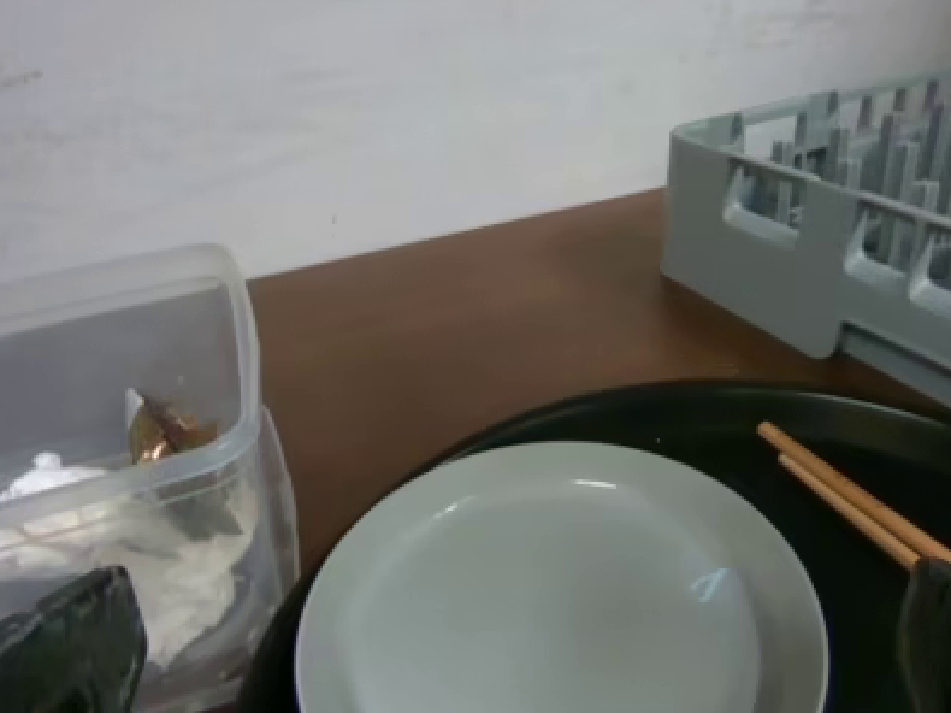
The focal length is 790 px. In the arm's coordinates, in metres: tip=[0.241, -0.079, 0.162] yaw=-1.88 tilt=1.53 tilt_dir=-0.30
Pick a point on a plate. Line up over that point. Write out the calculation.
Plate: at (564, 615)
Where the gripper would land: below the image
Offset right in the image: about 0.004 m
Offset up in the image: about 0.146 m
Image right, in the arm's axes = (cos(yaw), sin(yaw)) = (cos(-1.88), sin(-1.88)) = (-0.304, -0.953)
Image up, in the arm's axes = (-sin(yaw), cos(yaw)) = (0.953, -0.304)
Move = offset right * image right + offset up * image up = 0.004 * (-0.304, -0.953) + 0.146 * (0.953, -0.304) = (0.138, -0.048) m
Goal = tip + move = (0.241, -0.079) + (0.138, -0.048) = (0.379, -0.127) m
Distance to move = sqrt(0.138^2 + (-0.048)^2) = 0.146 m
Lined up to begin with (within 0.02 m)? 0.146 >= 0.02, so no
